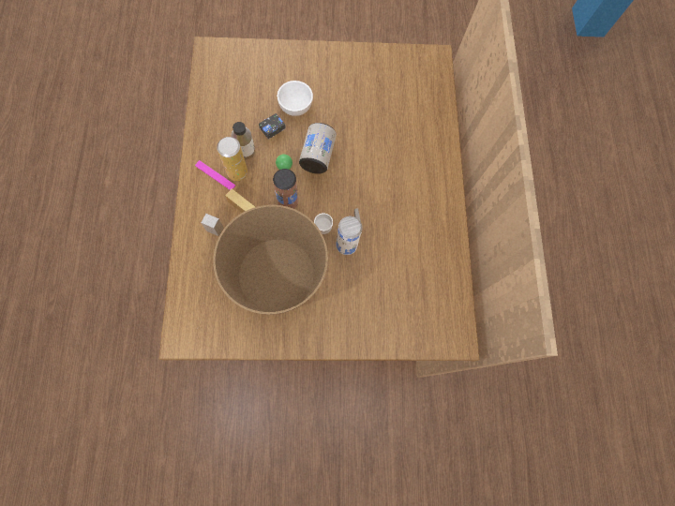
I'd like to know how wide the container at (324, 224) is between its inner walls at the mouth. 42 mm
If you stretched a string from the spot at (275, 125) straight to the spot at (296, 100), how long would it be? 105 mm
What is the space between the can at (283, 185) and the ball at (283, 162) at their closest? 52 mm
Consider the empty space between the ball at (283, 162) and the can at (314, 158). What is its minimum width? 19 mm
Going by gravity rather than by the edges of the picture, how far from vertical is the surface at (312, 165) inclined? 1 deg
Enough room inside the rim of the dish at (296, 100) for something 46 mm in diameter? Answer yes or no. Yes
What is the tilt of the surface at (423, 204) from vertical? 90 deg
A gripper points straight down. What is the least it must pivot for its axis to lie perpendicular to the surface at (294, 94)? 2 deg
